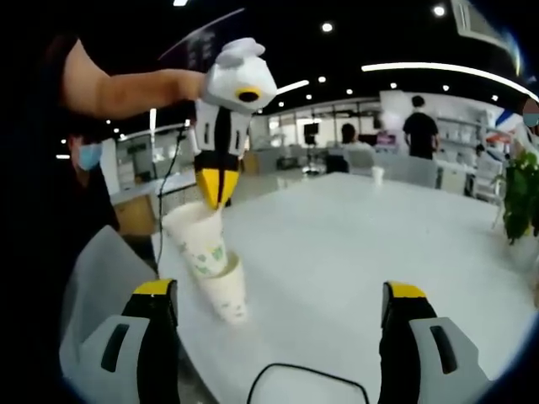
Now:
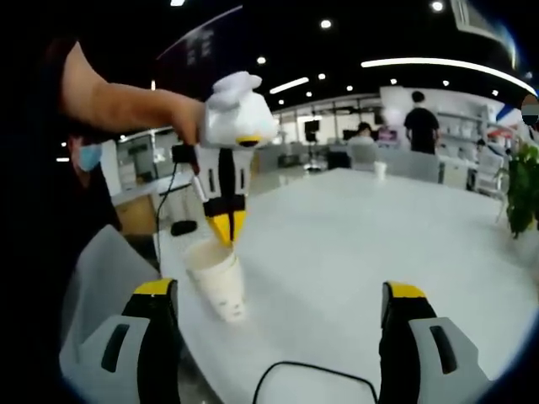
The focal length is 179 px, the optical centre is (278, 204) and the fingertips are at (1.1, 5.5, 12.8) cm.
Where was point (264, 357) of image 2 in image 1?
[262, 358]
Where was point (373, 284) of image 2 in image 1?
[370, 287]
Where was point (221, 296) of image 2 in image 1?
[224, 298]
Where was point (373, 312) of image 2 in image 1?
[373, 315]
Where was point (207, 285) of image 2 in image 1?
[208, 285]
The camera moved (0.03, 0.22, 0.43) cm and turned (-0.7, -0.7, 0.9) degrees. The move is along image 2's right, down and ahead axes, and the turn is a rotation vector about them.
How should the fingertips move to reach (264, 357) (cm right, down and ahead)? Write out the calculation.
In image 1: (262, 358)
Lens distortion: too large to triangulate
Depth by eye ≈ 16.6 cm
Right of the camera ≈ -1.8 cm
Down from the camera ≈ 19.5 cm
Offset = (right, down, depth) - fingertips = (-1.8, 19.5, 16.6) - (1.1, 5.5, 12.8) = (-2.9, 14.0, 3.8) cm
Would closing now pinch that exact spot? no
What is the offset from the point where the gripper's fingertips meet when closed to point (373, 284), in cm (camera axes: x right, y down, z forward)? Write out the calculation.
In image 1: (370, 287)
Lens distortion: too large to triangulate
Depth by eye ≈ 25.9 cm
Right of the camera ≈ 16.6 cm
Down from the camera ≈ 13.9 cm
Offset = (right, down, depth) - fingertips = (16.6, 13.9, 25.9) - (1.1, 5.5, 12.8) = (15.5, 8.4, 13.1) cm
Would closing now pinch that exact spot? no
